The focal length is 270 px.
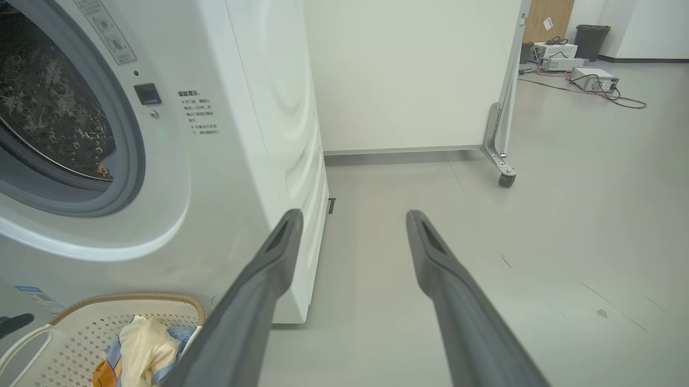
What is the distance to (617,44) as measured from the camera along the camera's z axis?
2.089m

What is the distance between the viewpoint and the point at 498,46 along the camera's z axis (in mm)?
763

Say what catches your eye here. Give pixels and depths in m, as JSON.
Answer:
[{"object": "caster", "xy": [506, 180], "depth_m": 0.834}, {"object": "white partition", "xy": [409, 75], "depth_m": 0.808}]

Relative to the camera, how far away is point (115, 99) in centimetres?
27.2

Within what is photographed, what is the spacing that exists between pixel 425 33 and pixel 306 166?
539 mm

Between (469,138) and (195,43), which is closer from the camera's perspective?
(195,43)

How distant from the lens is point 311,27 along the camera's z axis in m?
0.738

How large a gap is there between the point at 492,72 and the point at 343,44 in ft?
1.530

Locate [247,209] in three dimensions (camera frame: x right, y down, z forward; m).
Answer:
(-0.121, 0.023, 0.335)

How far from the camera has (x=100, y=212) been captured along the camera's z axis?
36.7 cm

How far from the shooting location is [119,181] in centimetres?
33.4

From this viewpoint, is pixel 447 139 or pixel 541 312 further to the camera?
pixel 447 139

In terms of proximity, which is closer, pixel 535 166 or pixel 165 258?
pixel 165 258

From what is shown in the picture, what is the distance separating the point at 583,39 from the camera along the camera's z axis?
220.0 cm

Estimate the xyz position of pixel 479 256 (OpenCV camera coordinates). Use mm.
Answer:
(330, 158, 632)

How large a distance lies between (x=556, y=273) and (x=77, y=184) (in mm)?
940

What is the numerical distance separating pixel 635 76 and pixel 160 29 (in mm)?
2864

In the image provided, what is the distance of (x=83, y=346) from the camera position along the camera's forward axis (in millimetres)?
445
